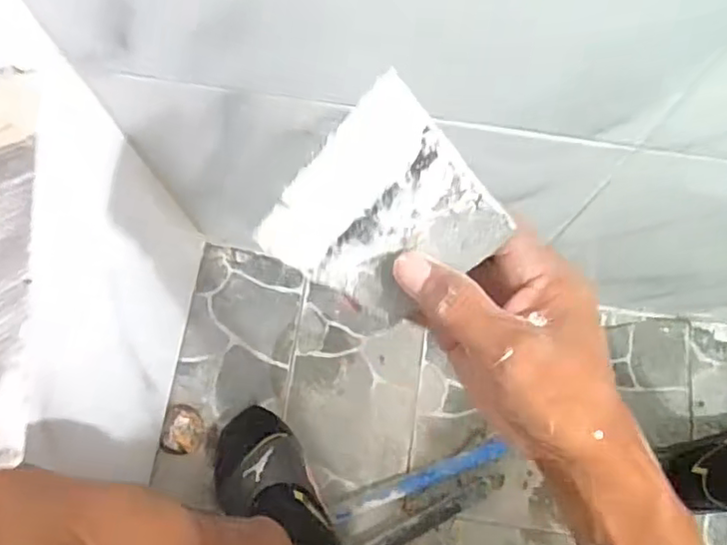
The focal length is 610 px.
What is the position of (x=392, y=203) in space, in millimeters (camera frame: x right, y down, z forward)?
(12, -29, 257)

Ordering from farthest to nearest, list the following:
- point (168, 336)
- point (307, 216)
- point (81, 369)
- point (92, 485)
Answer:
point (168, 336), point (81, 369), point (92, 485), point (307, 216)

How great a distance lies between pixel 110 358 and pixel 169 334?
0.447 ft

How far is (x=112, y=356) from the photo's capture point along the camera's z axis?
57.3 centimetres

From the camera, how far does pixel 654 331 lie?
2.510 feet

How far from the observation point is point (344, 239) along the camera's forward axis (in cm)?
27.3

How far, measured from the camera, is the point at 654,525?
256mm

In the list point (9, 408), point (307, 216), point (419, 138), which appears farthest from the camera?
point (307, 216)

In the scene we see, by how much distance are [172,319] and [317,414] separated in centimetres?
20.8

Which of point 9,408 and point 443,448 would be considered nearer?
point 9,408

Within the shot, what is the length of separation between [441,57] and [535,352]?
318 mm

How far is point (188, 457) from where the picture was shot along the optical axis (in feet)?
2.351

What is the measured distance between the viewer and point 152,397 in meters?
0.681

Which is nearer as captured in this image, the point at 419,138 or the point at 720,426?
the point at 419,138

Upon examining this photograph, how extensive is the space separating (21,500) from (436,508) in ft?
1.695

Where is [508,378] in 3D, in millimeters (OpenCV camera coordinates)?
(57, 42, 239)

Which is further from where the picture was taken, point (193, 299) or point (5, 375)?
point (193, 299)

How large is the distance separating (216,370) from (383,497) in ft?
0.833

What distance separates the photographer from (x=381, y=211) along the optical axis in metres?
0.260

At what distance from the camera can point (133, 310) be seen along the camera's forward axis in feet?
1.975

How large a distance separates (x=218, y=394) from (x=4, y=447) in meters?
0.576

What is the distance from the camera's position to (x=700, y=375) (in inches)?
29.28

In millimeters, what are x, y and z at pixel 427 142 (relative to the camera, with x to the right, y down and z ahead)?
(26, -52, 243)
